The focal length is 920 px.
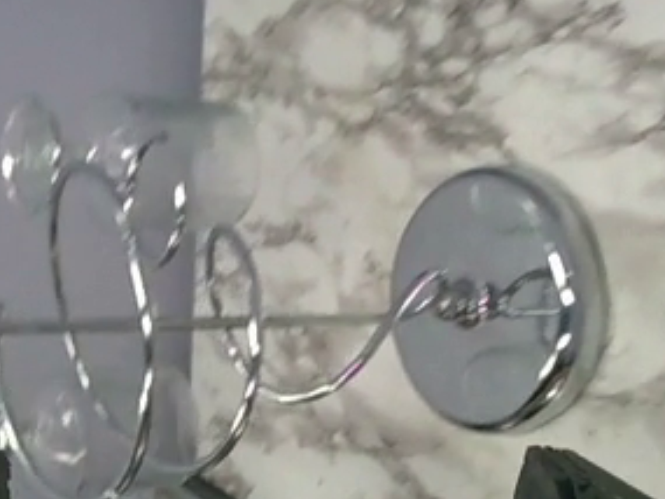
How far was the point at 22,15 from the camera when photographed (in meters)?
0.761

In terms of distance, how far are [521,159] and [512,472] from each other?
0.561ft

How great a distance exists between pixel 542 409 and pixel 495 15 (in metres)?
0.217

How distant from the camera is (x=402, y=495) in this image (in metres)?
0.578

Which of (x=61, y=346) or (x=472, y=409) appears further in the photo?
(x=61, y=346)

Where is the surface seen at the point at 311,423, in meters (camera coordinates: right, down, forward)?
(-0.016, 0.128, 0.665)

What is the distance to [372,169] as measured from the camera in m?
0.607

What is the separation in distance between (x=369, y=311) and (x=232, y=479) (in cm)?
24.5

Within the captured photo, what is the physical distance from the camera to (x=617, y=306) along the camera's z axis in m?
0.448

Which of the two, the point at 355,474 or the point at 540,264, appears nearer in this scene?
the point at 540,264

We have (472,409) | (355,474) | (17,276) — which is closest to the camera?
(472,409)

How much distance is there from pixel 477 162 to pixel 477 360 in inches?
4.49

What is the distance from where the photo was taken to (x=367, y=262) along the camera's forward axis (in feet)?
2.003

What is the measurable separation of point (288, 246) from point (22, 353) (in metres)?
0.268

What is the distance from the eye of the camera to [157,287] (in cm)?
87.1

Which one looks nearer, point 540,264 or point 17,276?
point 540,264

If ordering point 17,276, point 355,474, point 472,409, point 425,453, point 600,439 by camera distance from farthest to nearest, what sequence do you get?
point 17,276 > point 355,474 > point 425,453 > point 472,409 > point 600,439

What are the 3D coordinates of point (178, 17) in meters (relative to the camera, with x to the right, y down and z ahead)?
(-0.138, -0.205, 0.840)

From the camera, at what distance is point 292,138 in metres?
0.683

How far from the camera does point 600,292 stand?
45.7cm

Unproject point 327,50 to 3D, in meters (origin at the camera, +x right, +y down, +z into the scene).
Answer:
(-0.004, -0.136, 0.650)

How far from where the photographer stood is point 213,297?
2.486 ft

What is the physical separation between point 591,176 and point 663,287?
0.070 meters
